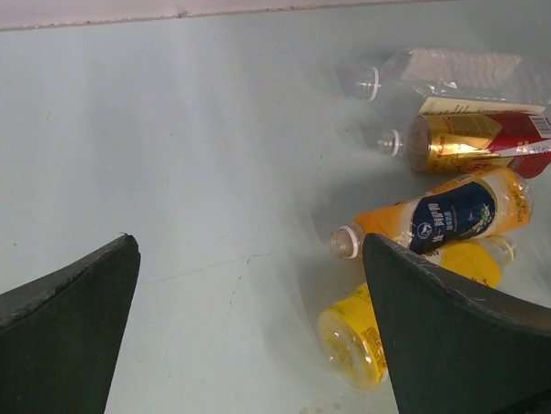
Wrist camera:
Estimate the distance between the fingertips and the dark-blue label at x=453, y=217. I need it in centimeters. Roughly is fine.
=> 29
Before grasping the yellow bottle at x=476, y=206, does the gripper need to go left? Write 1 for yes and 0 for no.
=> 0
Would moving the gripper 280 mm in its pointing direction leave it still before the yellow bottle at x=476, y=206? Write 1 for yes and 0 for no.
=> 0
